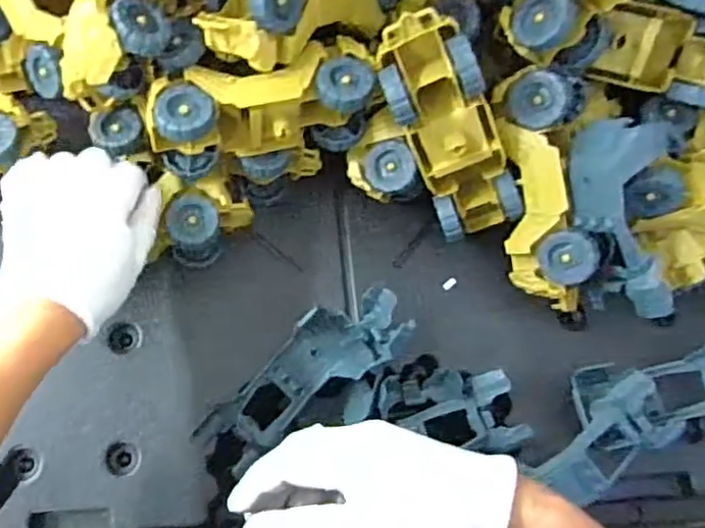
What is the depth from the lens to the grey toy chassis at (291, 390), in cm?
47.9
